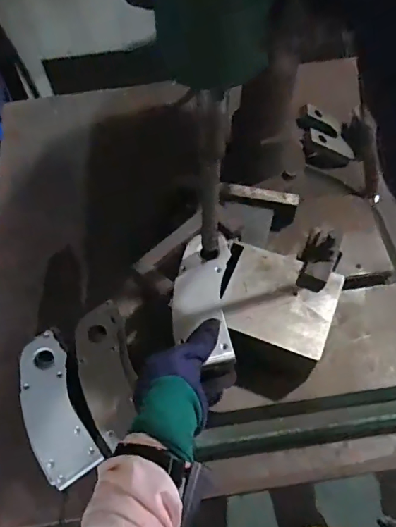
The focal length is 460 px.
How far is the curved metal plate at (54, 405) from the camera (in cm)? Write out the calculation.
Endpoints: (28, 343), (78, 479)
Actual size: about 17.6 cm
Size in the image = sqrt((78 - 28)^2 + (479 - 343)^2) = 145 px
Distance = focal length * actual size / size in the image = 460 * 17.6 / 145 = 55.8 cm
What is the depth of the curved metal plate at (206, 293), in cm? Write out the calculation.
Endpoints: (198, 234), (204, 365)
Actual size: about 15.4 cm
Size in the image = sqrt((204 - 198)^2 + (365 - 234)^2) = 131 px
Distance = focal length * actual size / size in the image = 460 * 15.4 / 131 = 54.1 cm
